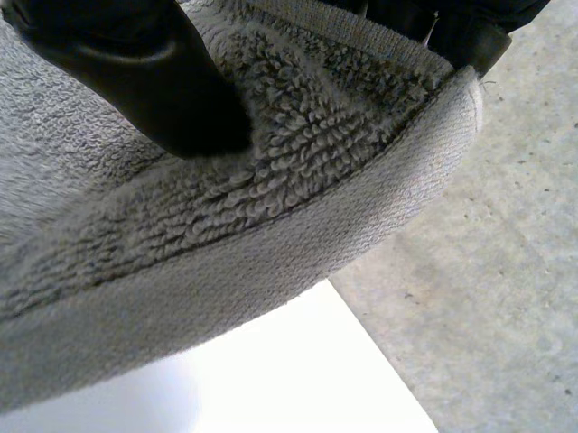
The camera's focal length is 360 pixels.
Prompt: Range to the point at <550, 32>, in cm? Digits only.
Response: 47.9

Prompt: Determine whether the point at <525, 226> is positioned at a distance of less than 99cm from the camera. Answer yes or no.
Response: Yes

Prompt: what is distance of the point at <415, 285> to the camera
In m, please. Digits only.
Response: 0.605

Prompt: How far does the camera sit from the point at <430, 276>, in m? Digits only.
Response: 0.592

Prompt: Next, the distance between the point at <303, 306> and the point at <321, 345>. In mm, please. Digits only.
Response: 67

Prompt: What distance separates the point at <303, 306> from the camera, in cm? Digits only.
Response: 58.9

